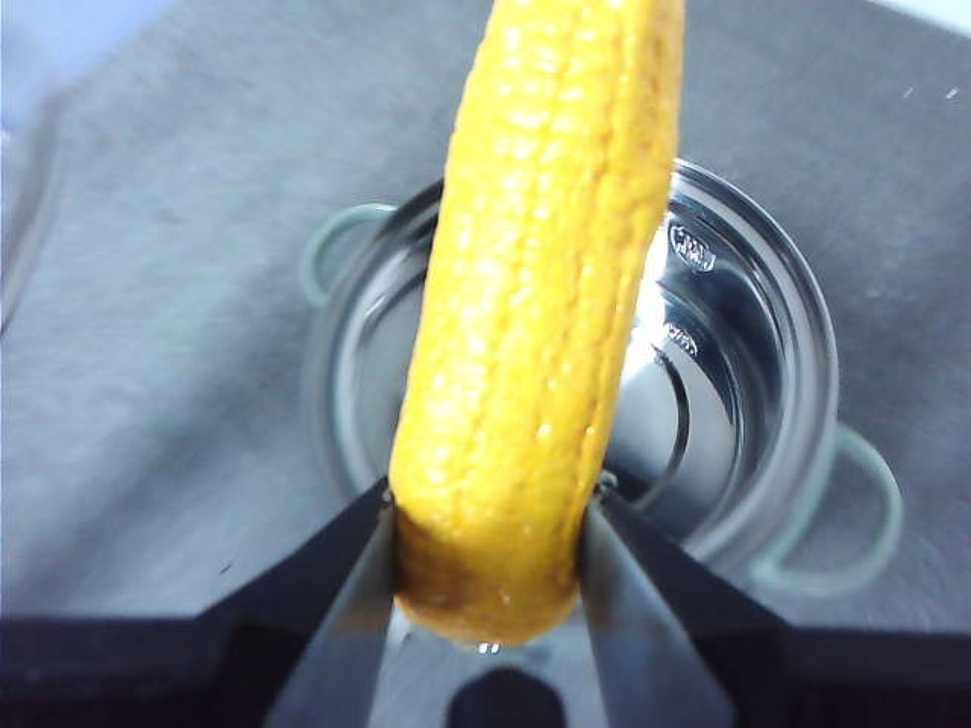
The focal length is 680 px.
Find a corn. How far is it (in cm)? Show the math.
Location: (531, 288)
Opposite edges: (424, 292), (630, 331)
Size in the image = sqrt((630 - 424)^2 + (331 - 292)^2) = 210 px
Physical size: about 3.5 cm
Depth = focal length * physical size / size in the image = 680 * 3.5 / 210 = 11.3 cm
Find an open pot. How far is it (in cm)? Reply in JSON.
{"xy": [727, 395], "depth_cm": 37.0}
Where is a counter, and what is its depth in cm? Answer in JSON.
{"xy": [181, 305], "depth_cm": 52.1}
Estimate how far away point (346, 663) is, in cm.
9.4
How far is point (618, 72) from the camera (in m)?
0.105
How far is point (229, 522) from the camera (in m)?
0.447
